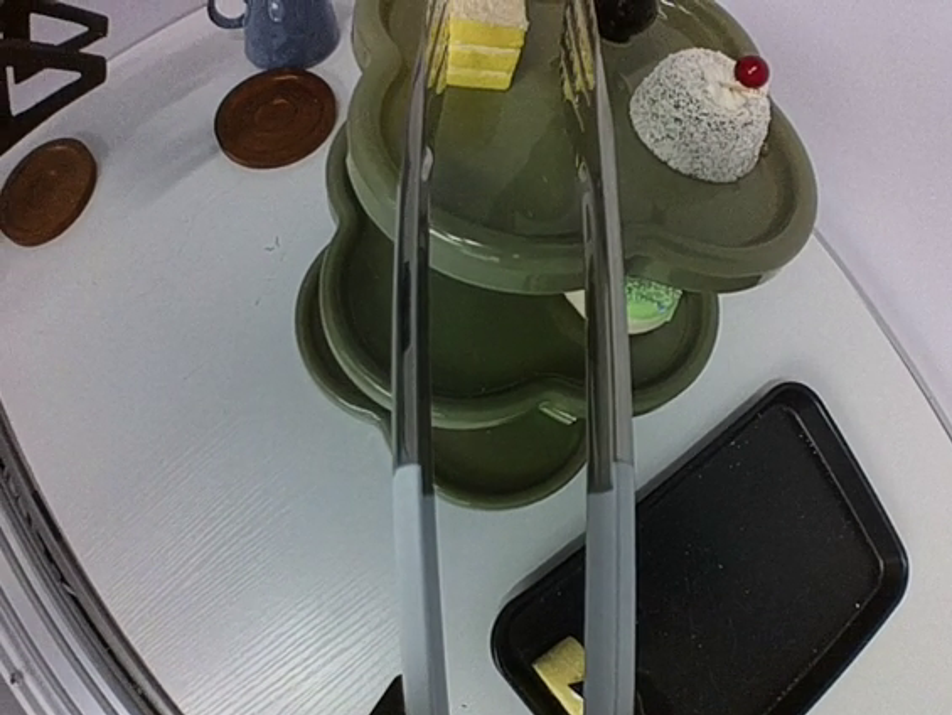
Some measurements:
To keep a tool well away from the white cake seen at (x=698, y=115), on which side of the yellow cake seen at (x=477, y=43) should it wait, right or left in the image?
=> left
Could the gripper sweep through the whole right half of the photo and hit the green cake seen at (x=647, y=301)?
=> yes
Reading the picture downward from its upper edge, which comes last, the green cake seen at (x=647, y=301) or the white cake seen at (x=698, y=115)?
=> the green cake
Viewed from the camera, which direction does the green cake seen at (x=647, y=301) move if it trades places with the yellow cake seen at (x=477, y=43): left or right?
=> left
